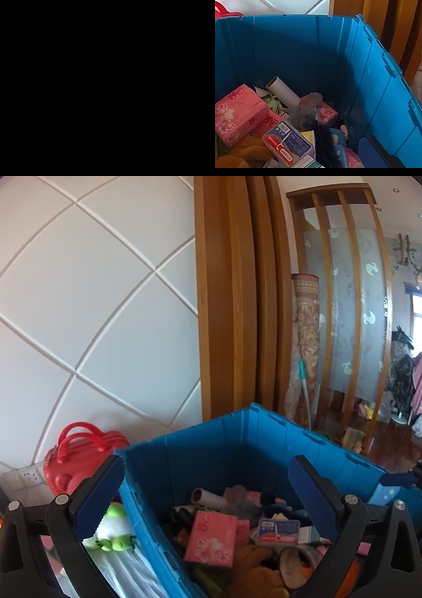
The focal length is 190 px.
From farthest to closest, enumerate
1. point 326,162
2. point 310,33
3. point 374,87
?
1. point 310,33
2. point 374,87
3. point 326,162

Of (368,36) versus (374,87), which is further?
(368,36)

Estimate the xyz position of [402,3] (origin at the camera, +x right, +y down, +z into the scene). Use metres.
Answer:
(0.338, -0.301, 0.626)

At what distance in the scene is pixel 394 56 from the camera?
0.792 metres

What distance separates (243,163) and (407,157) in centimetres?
25.4

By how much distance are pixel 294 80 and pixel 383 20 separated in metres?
0.409

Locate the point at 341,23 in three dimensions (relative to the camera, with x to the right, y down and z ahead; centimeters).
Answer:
(6.4, -15.8, 48.4)

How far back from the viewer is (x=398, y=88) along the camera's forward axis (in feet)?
0.913

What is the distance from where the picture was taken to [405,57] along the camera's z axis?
2.727 ft

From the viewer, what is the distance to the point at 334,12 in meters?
0.650

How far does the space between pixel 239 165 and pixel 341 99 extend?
0.349m

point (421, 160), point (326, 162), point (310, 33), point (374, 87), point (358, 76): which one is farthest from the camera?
point (310, 33)

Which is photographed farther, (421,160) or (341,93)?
(341,93)

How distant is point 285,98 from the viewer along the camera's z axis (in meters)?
0.529

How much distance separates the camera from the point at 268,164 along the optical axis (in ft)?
0.776

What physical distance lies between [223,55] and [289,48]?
7.26 inches

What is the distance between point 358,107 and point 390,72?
14.6cm

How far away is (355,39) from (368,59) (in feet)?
0.326

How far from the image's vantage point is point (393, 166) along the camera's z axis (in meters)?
0.082

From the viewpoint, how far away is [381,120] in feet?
1.036

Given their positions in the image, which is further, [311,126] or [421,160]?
[311,126]

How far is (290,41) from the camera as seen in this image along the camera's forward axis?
49.2cm

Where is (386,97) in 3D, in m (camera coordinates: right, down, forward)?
(0.118, 0.022, 0.312)
